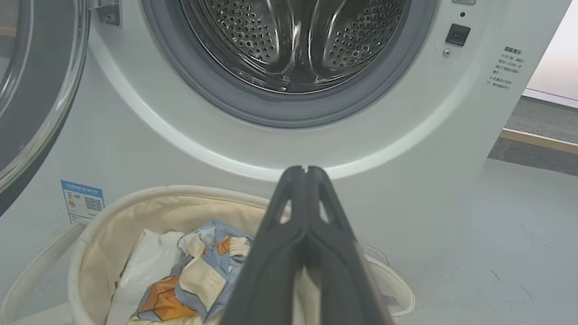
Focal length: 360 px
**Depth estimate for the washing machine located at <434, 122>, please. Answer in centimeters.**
44 centimetres

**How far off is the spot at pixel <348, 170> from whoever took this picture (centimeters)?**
50 centimetres

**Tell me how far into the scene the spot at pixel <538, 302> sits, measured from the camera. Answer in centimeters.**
72 centimetres

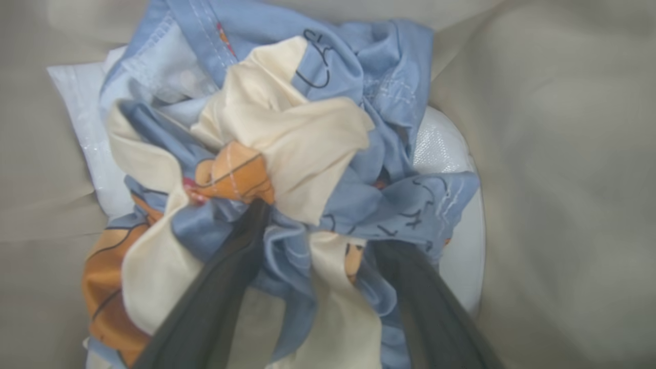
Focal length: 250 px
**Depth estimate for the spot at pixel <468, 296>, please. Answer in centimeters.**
25 centimetres

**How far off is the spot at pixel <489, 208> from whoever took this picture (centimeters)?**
25 centimetres

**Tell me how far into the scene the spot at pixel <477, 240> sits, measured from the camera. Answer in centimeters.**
25 centimetres

